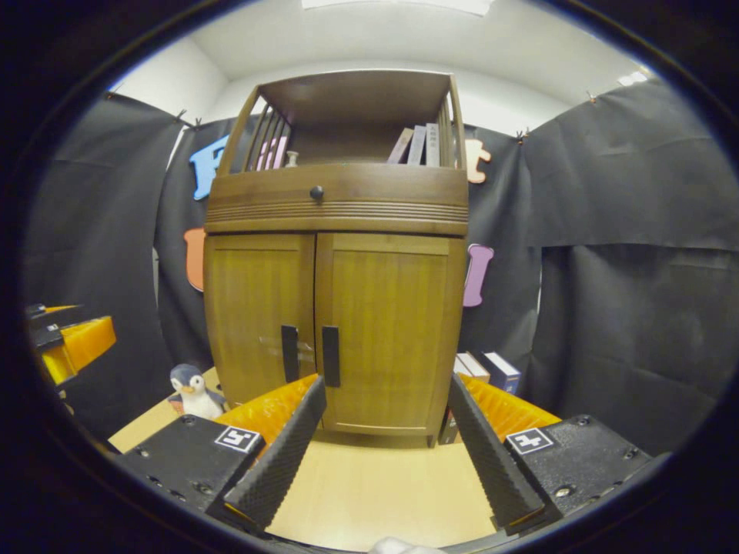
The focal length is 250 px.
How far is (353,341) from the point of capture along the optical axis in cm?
45.0

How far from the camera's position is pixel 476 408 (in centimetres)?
9.7

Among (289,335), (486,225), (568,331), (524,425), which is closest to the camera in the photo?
(524,425)

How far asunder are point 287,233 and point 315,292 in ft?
0.46

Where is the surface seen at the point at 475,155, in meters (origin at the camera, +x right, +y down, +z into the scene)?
(0.509, -0.689, 0.995)

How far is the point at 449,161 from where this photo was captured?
0.54m

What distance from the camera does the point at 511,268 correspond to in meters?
1.01

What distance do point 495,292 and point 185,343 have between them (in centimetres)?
140.3

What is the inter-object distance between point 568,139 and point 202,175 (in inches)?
61.60

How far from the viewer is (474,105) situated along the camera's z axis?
1.02 m

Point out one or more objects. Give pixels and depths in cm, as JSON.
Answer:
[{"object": "dark vertical handle", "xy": [330, 355], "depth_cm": 43.8}, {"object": "brown wooden shoe cabinet", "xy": [336, 208], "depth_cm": 43.5}, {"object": "toy penguin", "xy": [194, 388], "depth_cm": 45.1}]

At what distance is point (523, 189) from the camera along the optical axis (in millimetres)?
1005

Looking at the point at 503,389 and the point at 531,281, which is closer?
the point at 503,389

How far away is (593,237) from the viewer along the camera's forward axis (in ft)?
1.95

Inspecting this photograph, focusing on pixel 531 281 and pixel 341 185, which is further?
pixel 531 281

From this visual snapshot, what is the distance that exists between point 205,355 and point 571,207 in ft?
5.45

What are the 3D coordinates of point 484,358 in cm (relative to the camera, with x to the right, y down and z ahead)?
(31.0, 25.3, 57.8)

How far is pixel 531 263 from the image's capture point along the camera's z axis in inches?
39.50
